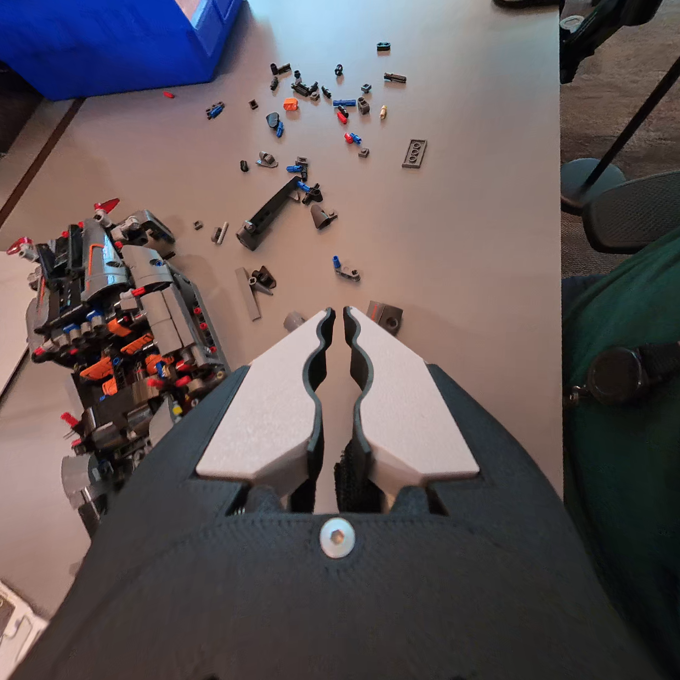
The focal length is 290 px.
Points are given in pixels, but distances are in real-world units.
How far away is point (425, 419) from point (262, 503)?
4.4 cm

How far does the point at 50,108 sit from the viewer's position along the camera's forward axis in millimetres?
405

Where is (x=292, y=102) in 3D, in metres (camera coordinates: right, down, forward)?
(-0.051, -0.255, 0.307)

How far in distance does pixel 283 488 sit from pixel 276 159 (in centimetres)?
31.9

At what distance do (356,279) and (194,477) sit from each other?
190 mm

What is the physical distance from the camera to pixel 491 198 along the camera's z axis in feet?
0.773

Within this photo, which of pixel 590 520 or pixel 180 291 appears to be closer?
pixel 590 520

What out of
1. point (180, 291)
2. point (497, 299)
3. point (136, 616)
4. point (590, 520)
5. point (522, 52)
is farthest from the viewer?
point (522, 52)

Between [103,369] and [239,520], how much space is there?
22.3cm

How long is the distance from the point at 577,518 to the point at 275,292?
0.815 feet

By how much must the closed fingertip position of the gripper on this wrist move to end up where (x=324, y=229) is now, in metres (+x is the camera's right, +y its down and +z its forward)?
(-0.014, -0.083, 0.103)

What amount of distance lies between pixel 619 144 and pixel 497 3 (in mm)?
930

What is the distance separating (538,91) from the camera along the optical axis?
0.863 feet

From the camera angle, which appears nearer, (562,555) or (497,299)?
(562,555)

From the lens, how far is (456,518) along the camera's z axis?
0.055 m

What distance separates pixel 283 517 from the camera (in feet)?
0.170

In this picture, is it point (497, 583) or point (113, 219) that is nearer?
point (497, 583)

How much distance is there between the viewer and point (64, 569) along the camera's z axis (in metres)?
0.197

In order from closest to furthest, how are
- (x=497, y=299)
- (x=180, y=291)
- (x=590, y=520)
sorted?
(x=590, y=520) → (x=497, y=299) → (x=180, y=291)

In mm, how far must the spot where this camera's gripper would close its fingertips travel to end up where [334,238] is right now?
123

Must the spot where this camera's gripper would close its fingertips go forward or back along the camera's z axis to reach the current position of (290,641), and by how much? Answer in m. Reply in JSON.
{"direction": "back", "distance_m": 0.113}

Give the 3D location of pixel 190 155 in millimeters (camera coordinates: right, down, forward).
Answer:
(-167, -206, 319)

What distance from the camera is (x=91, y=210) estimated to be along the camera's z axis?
12.50 inches

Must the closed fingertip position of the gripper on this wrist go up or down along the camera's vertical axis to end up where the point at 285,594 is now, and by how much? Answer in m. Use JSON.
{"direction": "down", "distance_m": 0.054}

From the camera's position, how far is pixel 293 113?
312 mm

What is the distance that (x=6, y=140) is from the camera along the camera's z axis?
38.6cm

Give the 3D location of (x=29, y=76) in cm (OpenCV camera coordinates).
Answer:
(-40.8, -34.7, 37.5)
